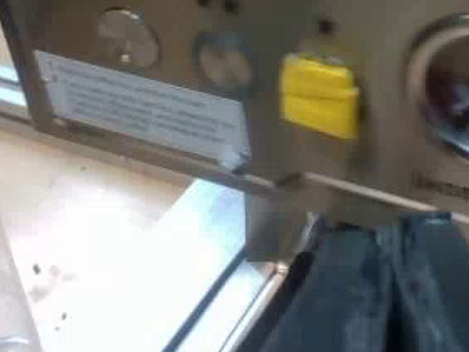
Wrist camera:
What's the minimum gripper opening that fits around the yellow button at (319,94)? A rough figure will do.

2 centimeters

